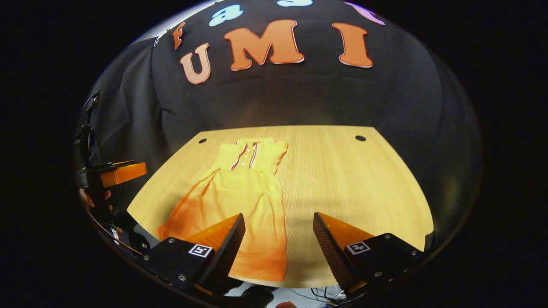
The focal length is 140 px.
Prompt: How far off is point 384,185 from whoever took this picture?
[A] 14 cm
[B] 57 cm
[C] 7 cm
[D] 28 cm
Response: D

Prompt: How much deeper does point 267,103 sit in the image than point 386,199?
[A] 132 cm
[B] 89 cm
[C] 60 cm
[D] 40 cm
Response: D

Prompt: If you stretched a string from point 267,103 straight to point 289,193, how long would it be?
[A] 52 cm
[B] 24 cm
Response: A

Prompt: For this image, determine the depth of point 311,63.
[A] 24 cm
[B] 45 cm
[C] 13 cm
Response: B

Prompt: Is point 289,193 more remote from the camera than point 237,218?
[A] Yes
[B] No
Response: A

